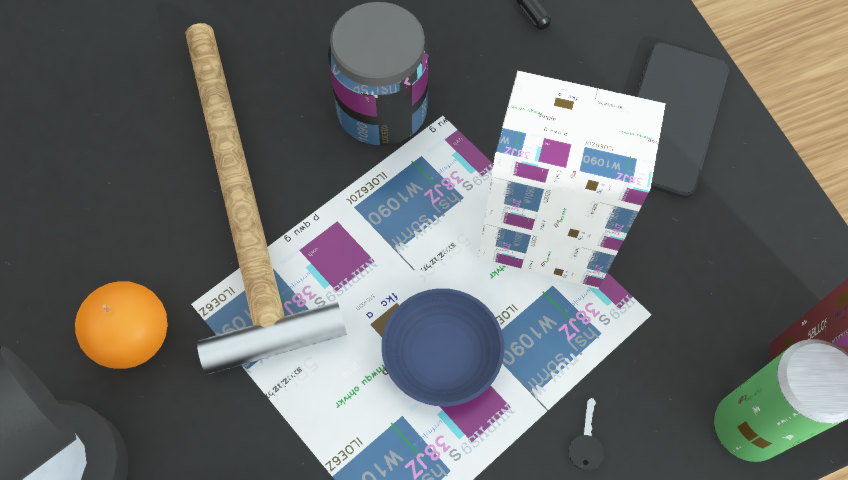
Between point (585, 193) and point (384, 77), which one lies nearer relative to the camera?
point (585, 193)

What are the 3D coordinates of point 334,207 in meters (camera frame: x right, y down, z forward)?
(-0.075, -0.027, 0.723)

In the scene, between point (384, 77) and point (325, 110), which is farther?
point (325, 110)

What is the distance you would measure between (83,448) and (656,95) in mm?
548

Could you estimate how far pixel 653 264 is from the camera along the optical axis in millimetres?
704

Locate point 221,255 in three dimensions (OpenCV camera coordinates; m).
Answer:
(-0.166, 0.013, 0.705)

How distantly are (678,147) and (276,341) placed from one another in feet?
1.239

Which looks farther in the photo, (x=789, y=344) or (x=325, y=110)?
(x=325, y=110)

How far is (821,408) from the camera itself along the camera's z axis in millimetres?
519

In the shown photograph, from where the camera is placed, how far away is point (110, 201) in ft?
2.378

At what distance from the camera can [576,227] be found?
2.000 feet

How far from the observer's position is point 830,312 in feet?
1.870

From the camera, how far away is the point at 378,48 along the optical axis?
66.9 cm

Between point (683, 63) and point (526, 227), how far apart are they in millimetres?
266

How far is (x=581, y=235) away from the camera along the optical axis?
618 millimetres

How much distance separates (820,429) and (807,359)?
45 millimetres

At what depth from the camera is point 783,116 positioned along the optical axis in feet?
5.042
